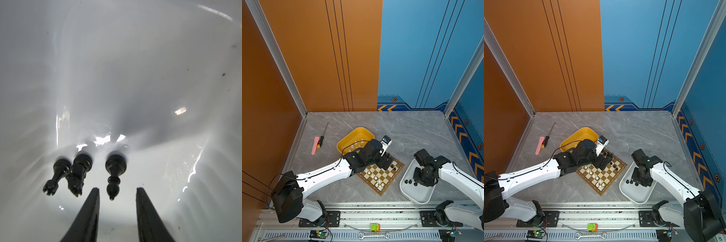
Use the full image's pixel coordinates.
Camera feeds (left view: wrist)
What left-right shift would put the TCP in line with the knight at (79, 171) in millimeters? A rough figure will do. 32 mm left
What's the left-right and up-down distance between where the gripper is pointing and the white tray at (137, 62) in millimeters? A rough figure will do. 16 mm right, 76 mm up
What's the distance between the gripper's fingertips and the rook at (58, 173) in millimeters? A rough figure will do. Approx. 62 mm
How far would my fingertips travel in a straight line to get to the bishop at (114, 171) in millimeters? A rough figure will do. Approx. 22 mm
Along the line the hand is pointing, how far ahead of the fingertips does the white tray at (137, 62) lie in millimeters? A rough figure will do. Approx. 41 mm
